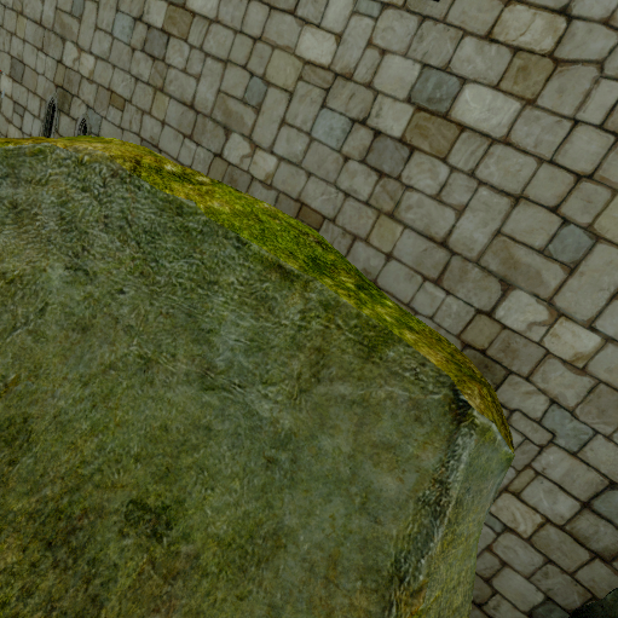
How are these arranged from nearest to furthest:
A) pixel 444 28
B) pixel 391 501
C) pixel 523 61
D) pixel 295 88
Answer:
pixel 391 501, pixel 523 61, pixel 444 28, pixel 295 88

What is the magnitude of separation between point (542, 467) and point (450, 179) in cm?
299

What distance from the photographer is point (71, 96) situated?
6.65m

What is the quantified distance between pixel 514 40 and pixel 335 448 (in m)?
3.92

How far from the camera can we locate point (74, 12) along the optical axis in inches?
250

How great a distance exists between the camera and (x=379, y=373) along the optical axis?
1571 mm

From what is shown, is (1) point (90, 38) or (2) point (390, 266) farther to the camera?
(1) point (90, 38)

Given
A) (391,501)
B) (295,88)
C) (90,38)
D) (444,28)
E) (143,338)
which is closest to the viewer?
(391,501)

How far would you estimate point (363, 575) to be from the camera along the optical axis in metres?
1.38

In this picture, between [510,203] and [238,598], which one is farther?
[510,203]

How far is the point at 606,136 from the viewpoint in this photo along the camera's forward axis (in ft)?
10.7

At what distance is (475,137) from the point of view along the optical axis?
3.76m

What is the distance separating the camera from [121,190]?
1990 millimetres

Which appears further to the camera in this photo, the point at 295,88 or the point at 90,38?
the point at 90,38

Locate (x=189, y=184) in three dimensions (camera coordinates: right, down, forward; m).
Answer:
(-0.67, -0.69, 2.20)

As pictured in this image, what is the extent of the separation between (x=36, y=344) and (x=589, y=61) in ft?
14.8

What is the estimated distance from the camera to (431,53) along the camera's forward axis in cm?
387

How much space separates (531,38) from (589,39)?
44cm

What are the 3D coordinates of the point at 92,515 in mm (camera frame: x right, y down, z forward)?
(-977, 936, 1704)

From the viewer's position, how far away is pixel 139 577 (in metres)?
1.58

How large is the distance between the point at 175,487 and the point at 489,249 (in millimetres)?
3441

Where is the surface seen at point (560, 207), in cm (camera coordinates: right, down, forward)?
(223, -89, 348)

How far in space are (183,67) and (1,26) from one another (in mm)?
4875
